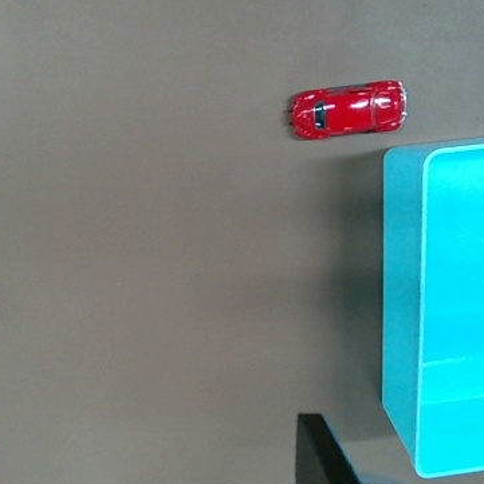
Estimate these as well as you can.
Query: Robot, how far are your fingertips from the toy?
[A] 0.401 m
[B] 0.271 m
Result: A
